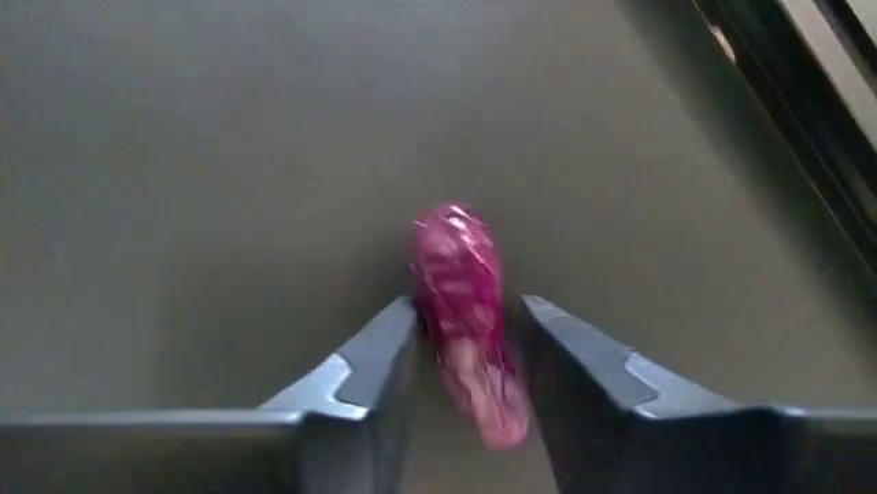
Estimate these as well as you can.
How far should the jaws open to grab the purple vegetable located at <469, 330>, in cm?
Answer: 1.7cm.
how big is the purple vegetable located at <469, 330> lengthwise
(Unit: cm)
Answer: 5.5cm.
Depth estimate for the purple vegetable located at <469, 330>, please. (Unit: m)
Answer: 0.095m.
